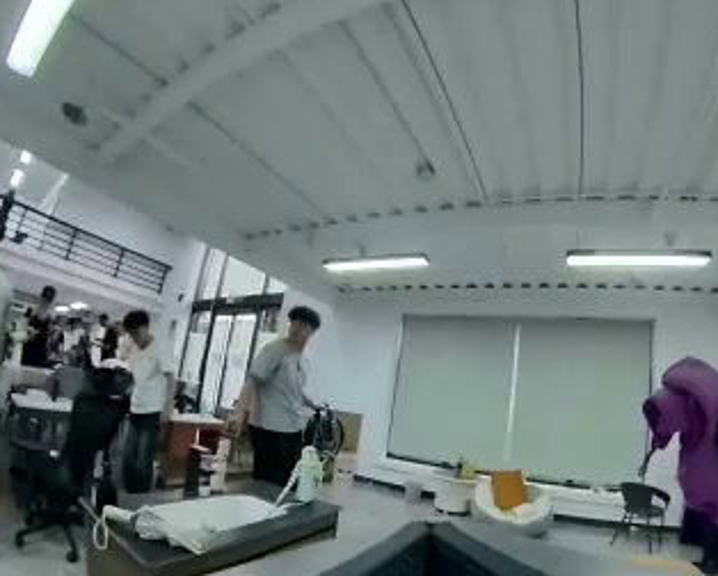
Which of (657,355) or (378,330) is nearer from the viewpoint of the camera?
(657,355)

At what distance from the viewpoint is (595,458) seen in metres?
3.205

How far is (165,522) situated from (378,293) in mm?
4785

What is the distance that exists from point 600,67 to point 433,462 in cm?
456.3

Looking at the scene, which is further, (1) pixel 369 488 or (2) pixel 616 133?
(1) pixel 369 488

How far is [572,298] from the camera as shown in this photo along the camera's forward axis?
153.82 inches

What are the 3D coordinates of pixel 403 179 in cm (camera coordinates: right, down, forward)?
(33.3, -86.0, 270.9)

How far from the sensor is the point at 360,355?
5.212 m

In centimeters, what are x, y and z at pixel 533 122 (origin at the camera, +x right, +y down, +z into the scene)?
(99.4, -103.1, 185.3)

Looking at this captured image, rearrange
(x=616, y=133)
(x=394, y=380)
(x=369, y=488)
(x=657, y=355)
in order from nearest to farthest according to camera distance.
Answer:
1. (x=616, y=133)
2. (x=657, y=355)
3. (x=369, y=488)
4. (x=394, y=380)

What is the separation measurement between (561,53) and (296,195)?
7.807ft

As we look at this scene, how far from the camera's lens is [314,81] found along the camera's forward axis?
6.406 ft

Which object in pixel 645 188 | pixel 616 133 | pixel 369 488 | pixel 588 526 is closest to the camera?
pixel 616 133

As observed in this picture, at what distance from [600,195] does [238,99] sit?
8.528 feet

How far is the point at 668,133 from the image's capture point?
1516mm

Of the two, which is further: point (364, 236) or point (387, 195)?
point (364, 236)

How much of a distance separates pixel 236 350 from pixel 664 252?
6.290 metres

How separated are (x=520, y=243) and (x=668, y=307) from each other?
2.264 m

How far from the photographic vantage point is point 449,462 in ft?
13.530

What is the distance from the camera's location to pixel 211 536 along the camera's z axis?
714 millimetres

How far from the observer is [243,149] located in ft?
8.772

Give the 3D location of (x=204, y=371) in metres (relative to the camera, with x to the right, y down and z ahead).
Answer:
(-2.974, 1.498, 6.329)

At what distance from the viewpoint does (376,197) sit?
9.920 ft
